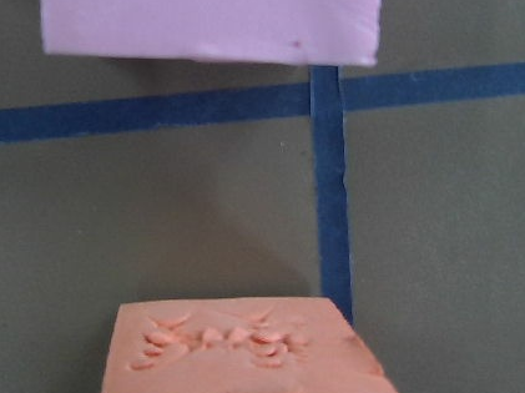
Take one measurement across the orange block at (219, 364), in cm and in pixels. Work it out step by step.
Actual size ≈ 6.0 cm
Endpoints: (106, 364), (379, 364)
Size in the image = 379 − 106 = 273 px
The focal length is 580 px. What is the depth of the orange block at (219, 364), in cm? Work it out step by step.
Depth = focal length × actual size / size in the image = 580 × 6.0 / 273 = 12.7 cm
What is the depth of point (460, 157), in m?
0.174
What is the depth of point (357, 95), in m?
0.169
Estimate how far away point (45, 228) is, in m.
0.170
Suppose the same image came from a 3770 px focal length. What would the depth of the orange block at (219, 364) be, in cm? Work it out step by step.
Depth = focal length × actual size / size in the image = 3770 × 6.0 / 273 = 82.9 cm
